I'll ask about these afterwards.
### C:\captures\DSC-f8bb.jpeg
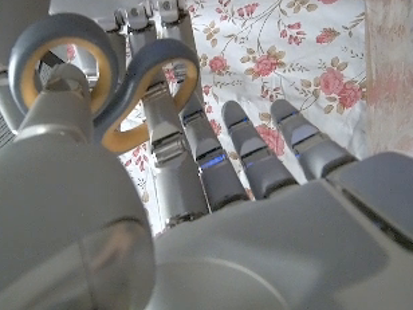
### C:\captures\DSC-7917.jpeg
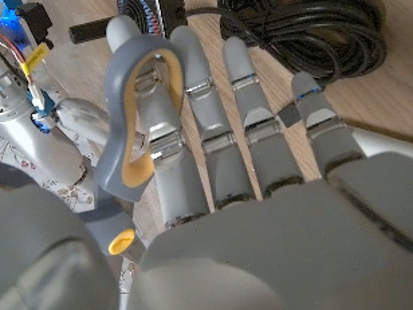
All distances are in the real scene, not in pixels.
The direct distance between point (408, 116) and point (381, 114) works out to 0.6 inches.
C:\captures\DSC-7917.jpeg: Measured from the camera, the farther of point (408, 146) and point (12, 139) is point (12, 139).
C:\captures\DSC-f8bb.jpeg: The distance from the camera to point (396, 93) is 17.1 inches.
